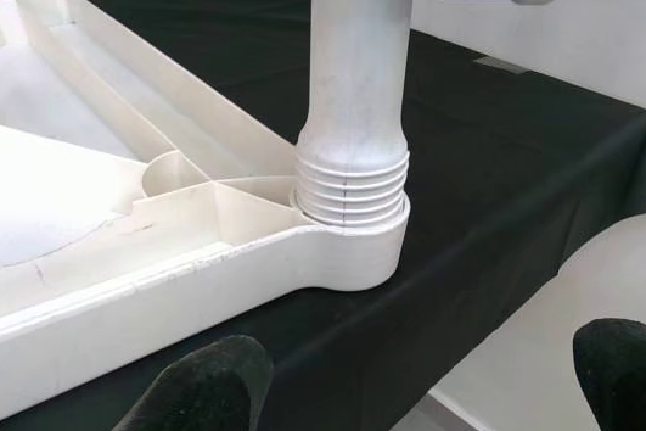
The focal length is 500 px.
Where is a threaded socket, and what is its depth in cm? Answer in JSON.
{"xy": [353, 200], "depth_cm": 22.0}
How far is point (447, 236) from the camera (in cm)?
30.8
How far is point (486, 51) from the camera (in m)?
0.65
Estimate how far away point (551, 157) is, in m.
0.42
